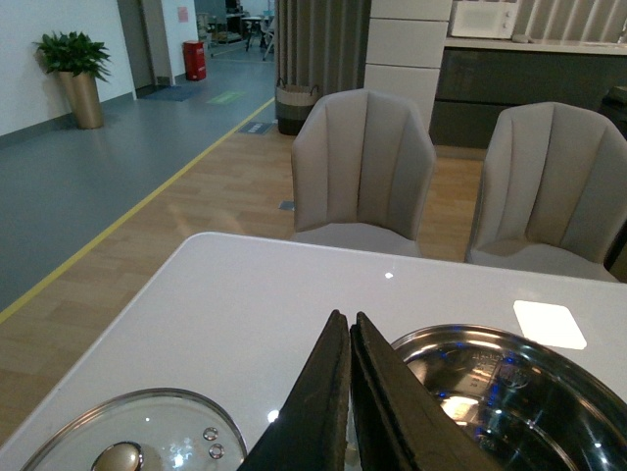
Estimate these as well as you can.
Q: How far is point [490, 350] from me, looking through this camera in centimeters? Digits only.
A: 39.3
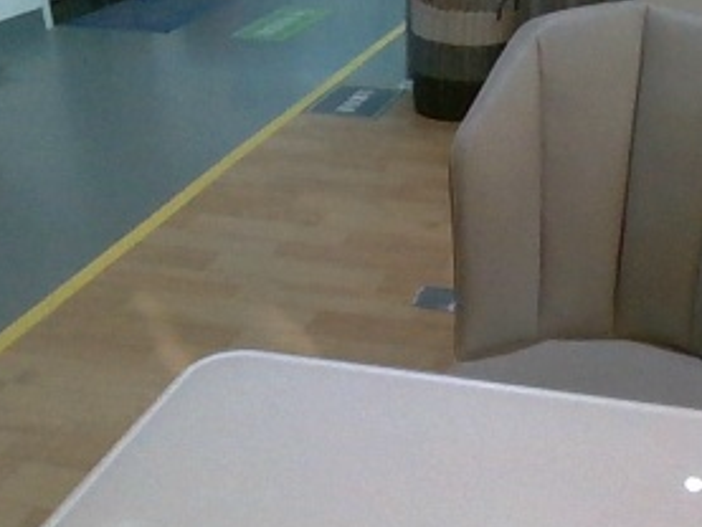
Q: How far is point [571, 411] from me, looking through this camera in centimeters? Digits only.
A: 78.2
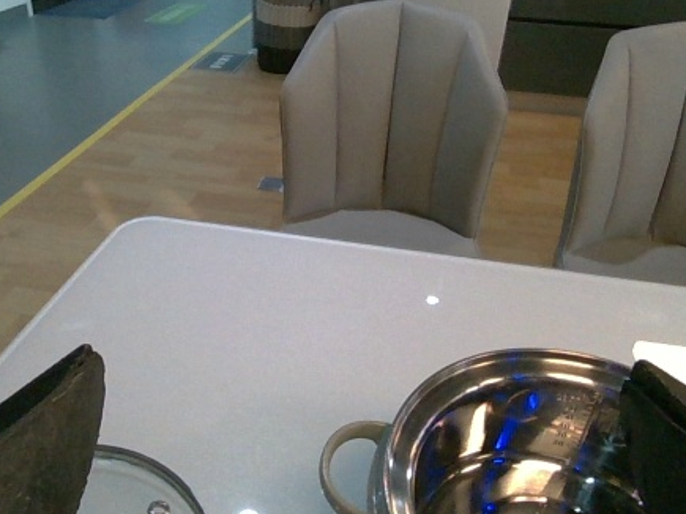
Q: How far is the pot at pixel [530, 358] from me, looking through this camera in centimeters? Digits only.
A: 44.0
